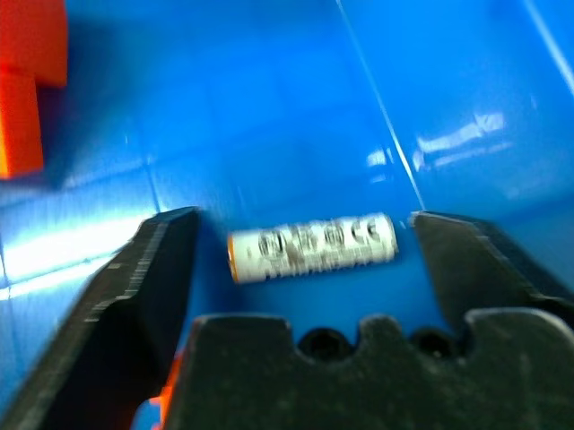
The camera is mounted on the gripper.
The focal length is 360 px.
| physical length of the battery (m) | 0.05 |
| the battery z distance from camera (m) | 0.10 |
